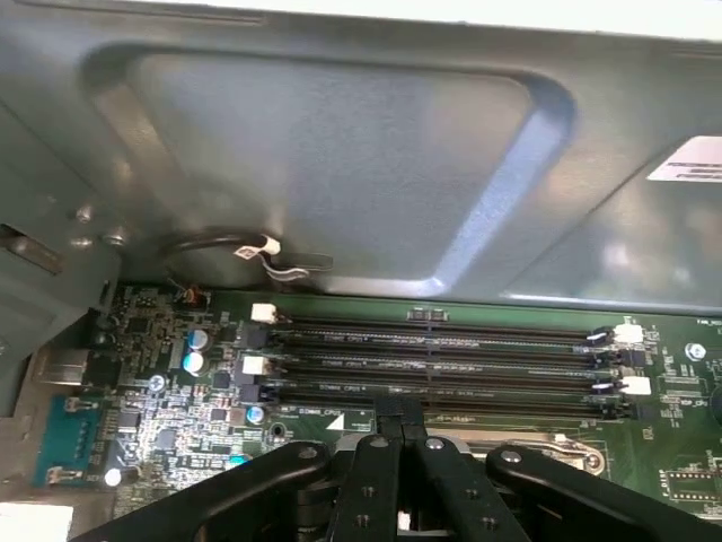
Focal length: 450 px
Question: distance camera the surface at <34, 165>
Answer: 10.1 centimetres

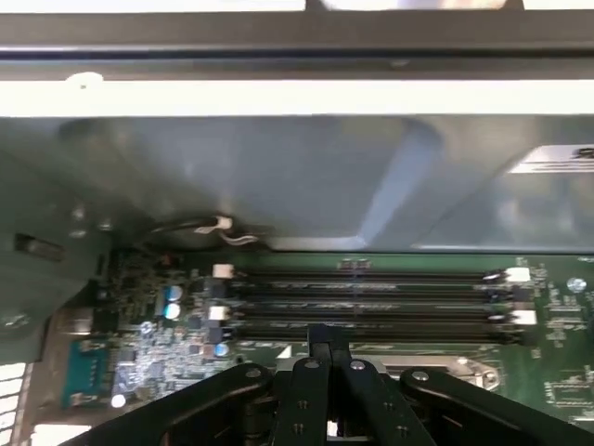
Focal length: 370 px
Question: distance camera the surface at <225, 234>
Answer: 17.7 centimetres

